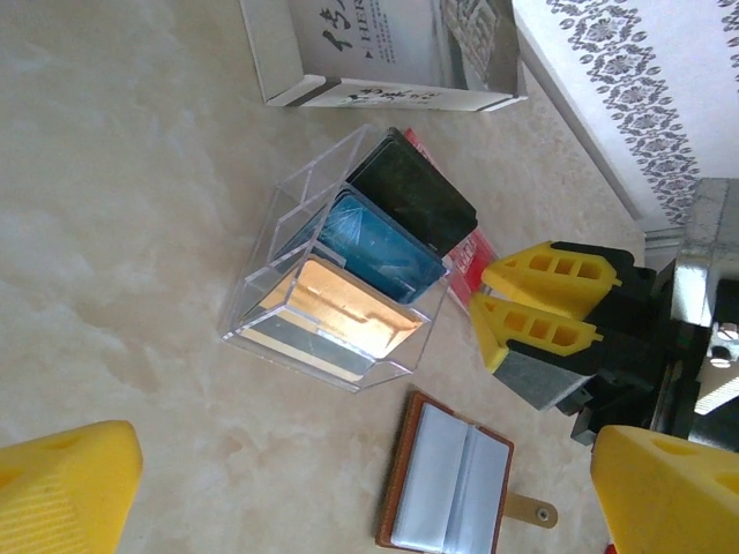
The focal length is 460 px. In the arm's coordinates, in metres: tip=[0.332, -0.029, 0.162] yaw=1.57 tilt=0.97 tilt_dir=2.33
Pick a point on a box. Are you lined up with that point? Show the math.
Box: pixel (434, 54)
Going straight down, the gripper lands at: (116, 392)
Offset right in the image: about 0.172 m
Offset up in the image: about 0.223 m
Image right, in the arm's axes = (cos(yaw), sin(yaw)) = (cos(1.57), sin(1.57)) = (0.001, 1.000)
Image up, in the arm's axes = (-sin(yaw), cos(yaw)) = (-1.000, 0.001)
Move = offset right * image right + offset up * image up = 0.172 * (0.001, 1.000) + 0.223 * (-1.000, 0.001) = (-0.223, 0.172) m
New position = tip + move = (0.332, -0.029) + (-0.223, 0.172) = (0.109, 0.143) m
Distance to move = sqrt((-0.223)^2 + 0.172^2) = 0.282 m
Lined up (within 0.02 m)? 0.282 >= 0.02, so no
